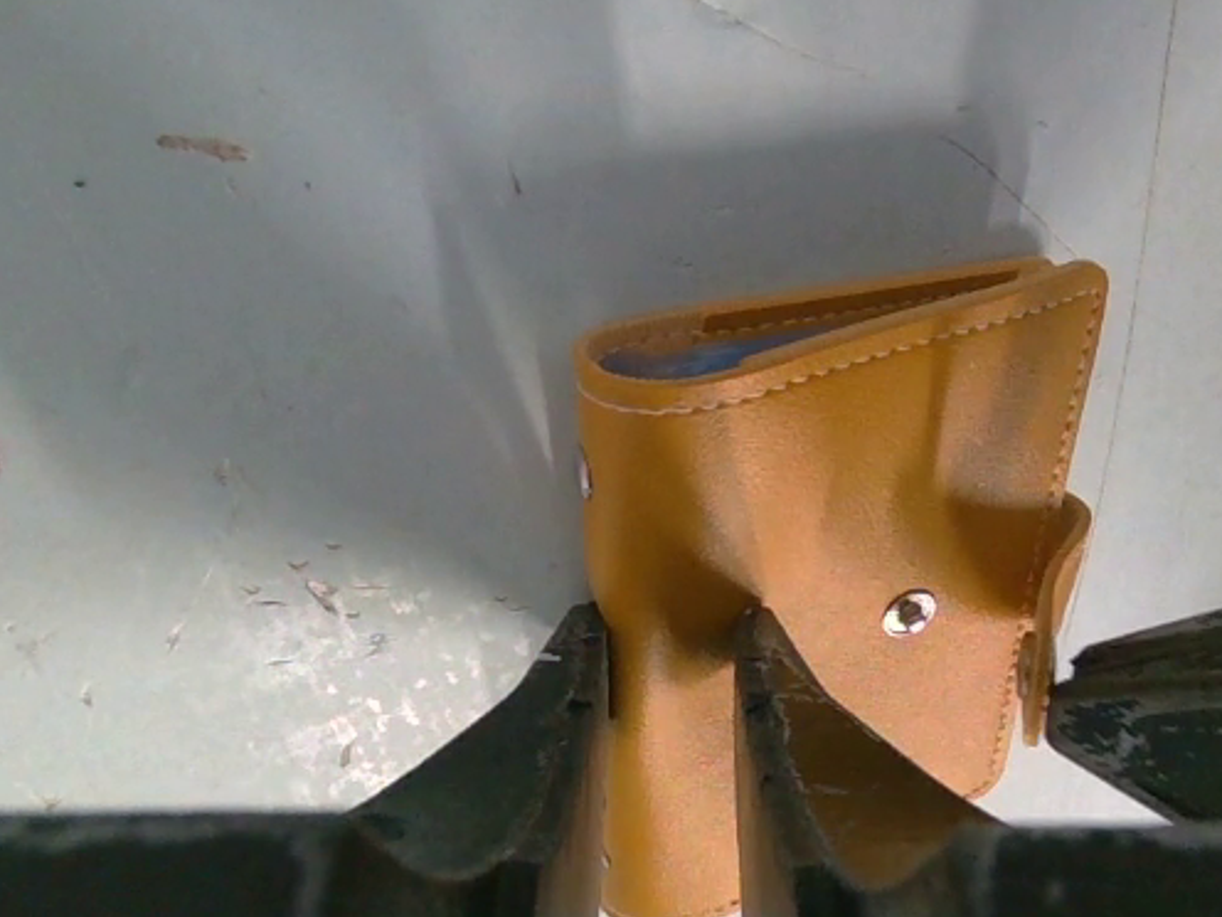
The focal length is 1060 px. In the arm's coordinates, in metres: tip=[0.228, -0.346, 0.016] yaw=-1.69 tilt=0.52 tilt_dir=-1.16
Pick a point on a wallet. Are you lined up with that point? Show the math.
Wallet: pixel (824, 425)
Spot straight below the gripper: (678, 635)
Gap right in the image ≈ 0.015 m
Gap up in the image ≈ 0.035 m
Image right, in the arm's axes = (cos(yaw), sin(yaw)) = (cos(-1.69), sin(-1.69)) = (-0.119, -0.993)
Image up, in the arm's axes = (-sin(yaw), cos(yaw)) = (0.993, -0.119)
Move = gap right * image right + gap up * image up = 0.015 * (-0.119, -0.993) + 0.035 * (0.993, -0.119) = (0.033, -0.019) m
Target = tip + move = (0.228, -0.346) + (0.033, -0.019) = (0.261, -0.365) m
Distance to move = sqrt(0.033^2 + (-0.019)^2) = 0.038 m
Lined up (within 0.02 m)? 0.038 >= 0.02, so no
